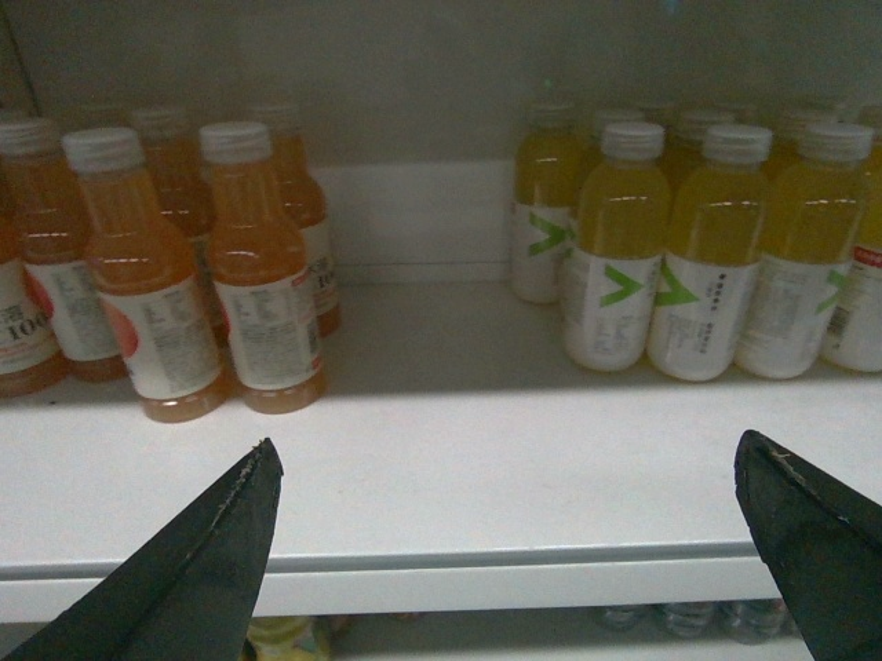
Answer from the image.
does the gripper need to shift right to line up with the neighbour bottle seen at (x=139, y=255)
No.

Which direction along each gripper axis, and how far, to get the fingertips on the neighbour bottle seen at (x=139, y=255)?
7.9 in left, 2.2 in down, 9.8 in forward.

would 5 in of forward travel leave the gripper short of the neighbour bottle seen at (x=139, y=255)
Yes.

